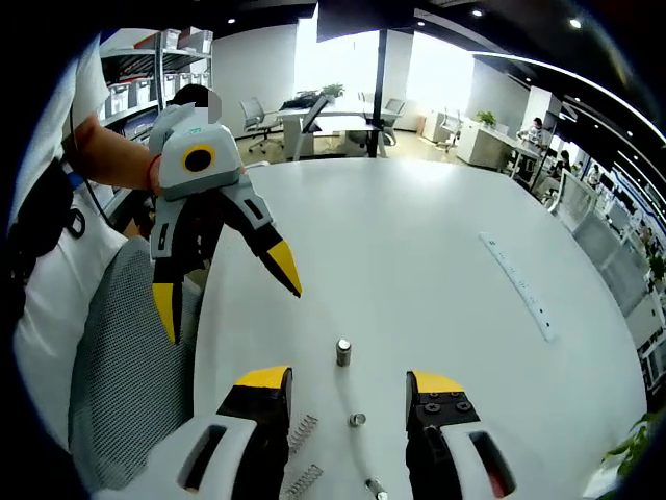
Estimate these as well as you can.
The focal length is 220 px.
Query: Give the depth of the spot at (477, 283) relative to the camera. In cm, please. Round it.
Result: 34
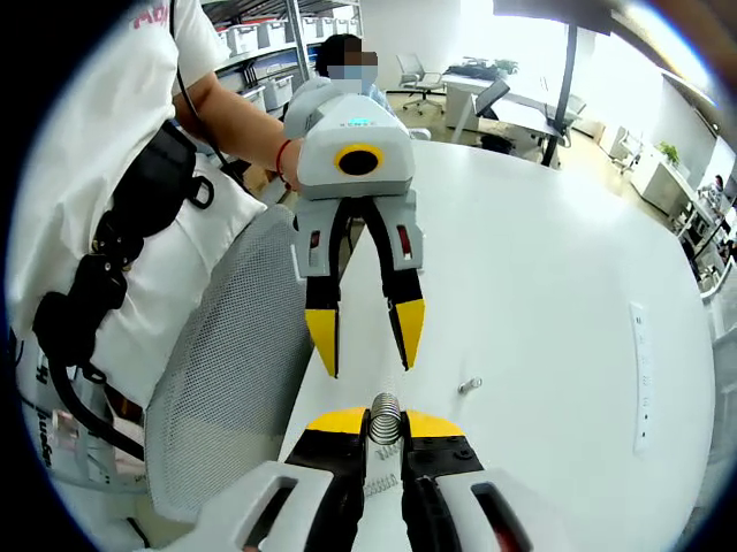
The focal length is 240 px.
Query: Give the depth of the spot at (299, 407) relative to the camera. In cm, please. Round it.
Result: 28
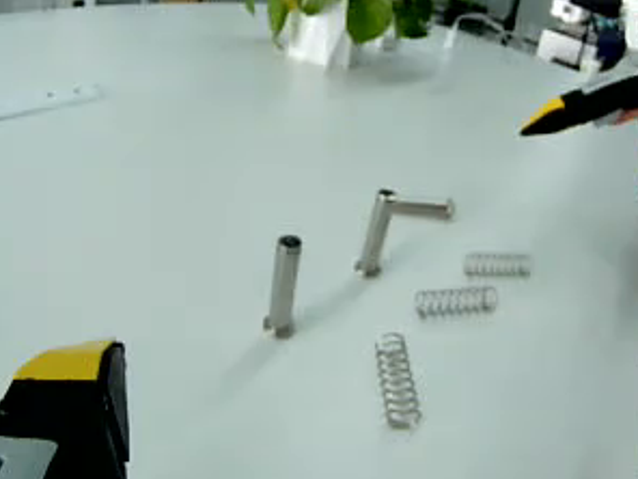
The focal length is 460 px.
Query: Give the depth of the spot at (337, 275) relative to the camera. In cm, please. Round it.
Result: 29
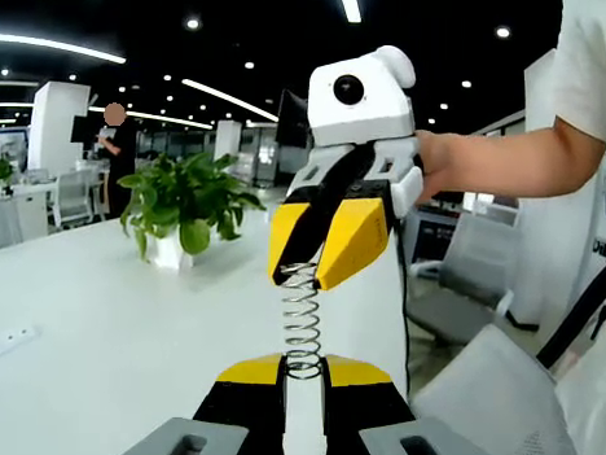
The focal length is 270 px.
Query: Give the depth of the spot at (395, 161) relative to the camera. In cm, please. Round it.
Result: 16
